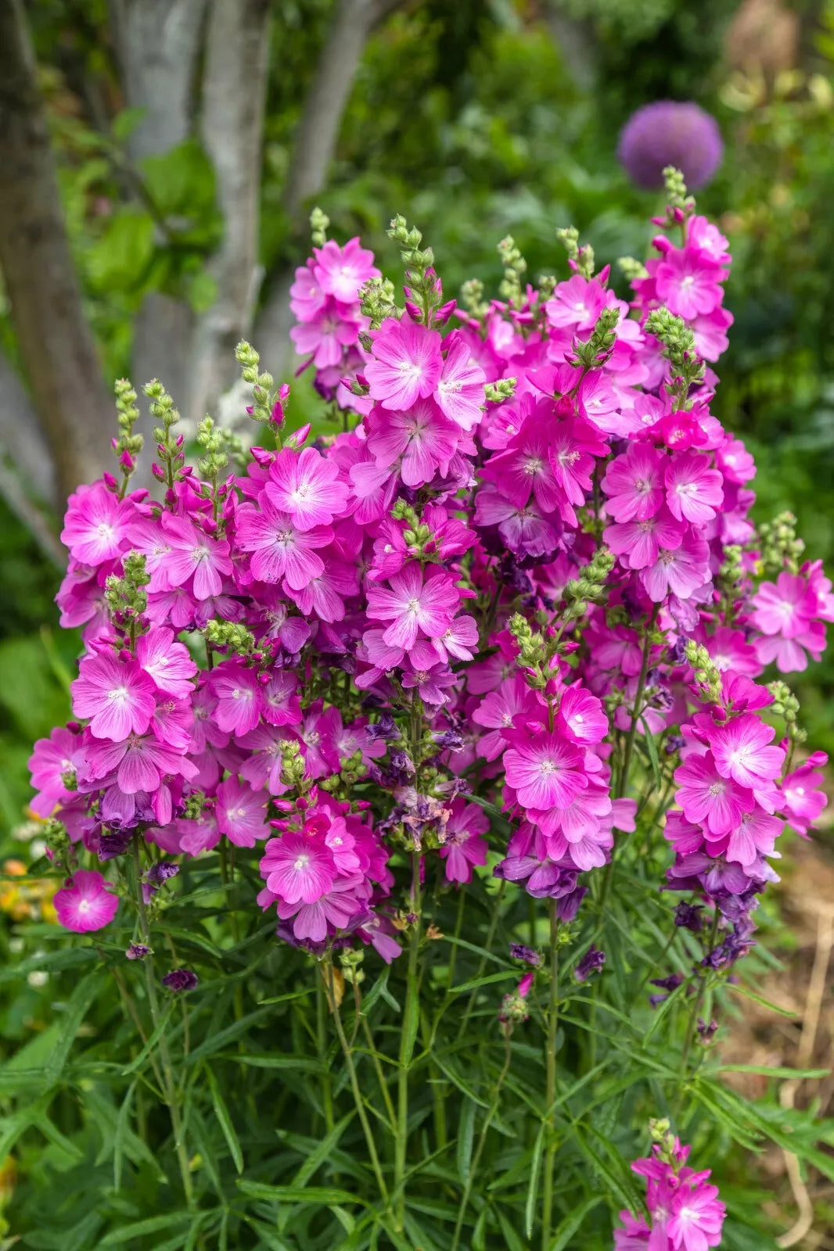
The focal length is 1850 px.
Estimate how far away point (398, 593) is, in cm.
66.1
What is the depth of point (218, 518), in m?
0.691
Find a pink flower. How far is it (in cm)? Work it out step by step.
Position in the image: (461, 385)
Endpoints: (454, 331), (465, 429)
Size in pixels = sqrt((465 - 454)**2 + (429 - 331)**2) = 99 px
True size ~ 3.5 cm
Distance from the camera = focal length * true size / size in pixels = 1850 * 3.5 / 99 = 65.4 cm
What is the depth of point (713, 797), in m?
0.686
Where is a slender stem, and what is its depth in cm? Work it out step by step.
Position in the image: (406, 1048)
Endpoints: (398, 1231), (417, 852)
Size in pixels = sqrt((417 - 398)**2 + (1231 - 852)**2) = 379 px
True size ~ 15.1 cm
Distance from the camera = focal length * true size / size in pixels = 1850 * 15.1 / 379 = 73.7 cm
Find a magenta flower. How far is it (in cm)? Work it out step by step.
Position in the image: (281, 544)
Endpoints: (238, 512), (318, 575)
Size in pixels = sqrt((318 - 238)**2 + (575 - 512)**2) = 102 px
True size ~ 3.7 cm
Distance from the camera = focal length * true size / size in pixels = 1850 * 3.7 / 102 = 67.1 cm
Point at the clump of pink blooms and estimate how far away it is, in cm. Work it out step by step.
Position in the image: (445, 613)
Endpoints: (39, 779), (753, 471)
Size in pixels = sqrt((753 - 39)**2 + (779 - 471)**2) = 778 px
True size ~ 29.1 cm
Distance from the camera = focal length * true size / size in pixels = 1850 * 29.1 / 778 = 69.2 cm
